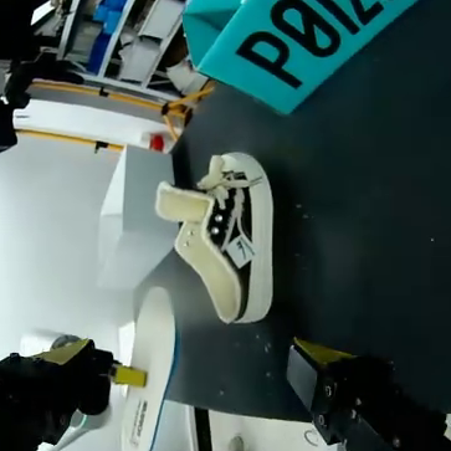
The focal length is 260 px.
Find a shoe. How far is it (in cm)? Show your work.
Position in the image: (224, 240)
Edges: (203, 178), (268, 308)
Size in pixels = √((268 - 203)² + (308 - 178)²) = 145 px
Actual size ≈ 19.8 cm
Depth = focal length · actual size / size in pixels = 260 · 19.8 / 145 = 35.5 cm
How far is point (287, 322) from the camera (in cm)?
30.9
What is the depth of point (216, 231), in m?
0.323
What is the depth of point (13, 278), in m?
1.444
